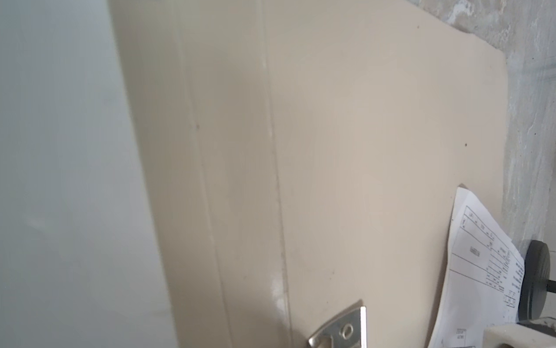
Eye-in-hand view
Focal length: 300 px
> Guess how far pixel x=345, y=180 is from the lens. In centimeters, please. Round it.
10 cm
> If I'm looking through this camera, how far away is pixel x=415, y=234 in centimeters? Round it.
14 cm
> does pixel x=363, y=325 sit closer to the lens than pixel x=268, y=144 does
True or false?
false
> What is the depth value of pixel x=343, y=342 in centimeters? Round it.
10 cm
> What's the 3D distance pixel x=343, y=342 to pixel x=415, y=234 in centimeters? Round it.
6 cm
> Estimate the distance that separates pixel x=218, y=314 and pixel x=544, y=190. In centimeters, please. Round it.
53 cm
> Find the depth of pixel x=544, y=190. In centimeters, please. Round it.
40 cm
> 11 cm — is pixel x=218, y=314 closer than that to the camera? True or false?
true
